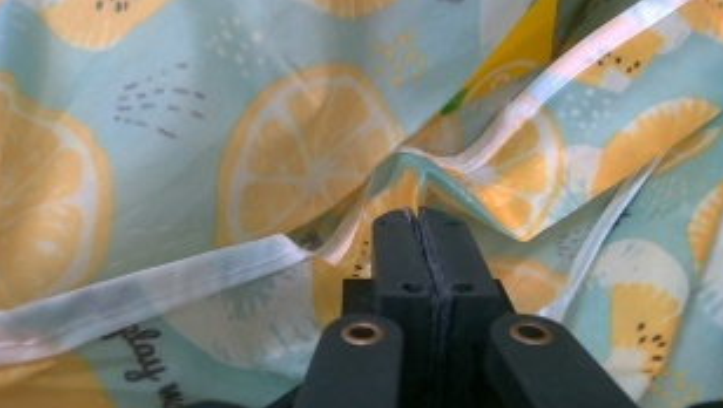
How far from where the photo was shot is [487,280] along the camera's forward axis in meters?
0.08

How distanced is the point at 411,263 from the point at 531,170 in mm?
74

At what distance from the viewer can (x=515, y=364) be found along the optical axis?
0.06m

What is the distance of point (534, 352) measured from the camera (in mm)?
67

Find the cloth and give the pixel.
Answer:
(217,118)

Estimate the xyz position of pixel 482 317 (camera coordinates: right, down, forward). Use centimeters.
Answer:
(1.9, 1.8, 7.9)

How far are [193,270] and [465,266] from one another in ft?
0.16

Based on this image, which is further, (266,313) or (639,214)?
(639,214)

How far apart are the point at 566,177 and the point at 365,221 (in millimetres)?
66

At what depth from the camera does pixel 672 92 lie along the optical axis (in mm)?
153

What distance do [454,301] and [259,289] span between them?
0.140 feet

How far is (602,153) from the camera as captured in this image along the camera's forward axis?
0.15m

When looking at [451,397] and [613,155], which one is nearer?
[451,397]

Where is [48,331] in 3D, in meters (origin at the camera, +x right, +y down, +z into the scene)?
(-0.052, 0.021, 0.083)

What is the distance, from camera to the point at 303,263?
10.6 centimetres

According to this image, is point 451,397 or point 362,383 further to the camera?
point 451,397

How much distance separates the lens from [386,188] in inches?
4.88

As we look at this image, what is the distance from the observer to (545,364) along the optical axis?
0.06 metres
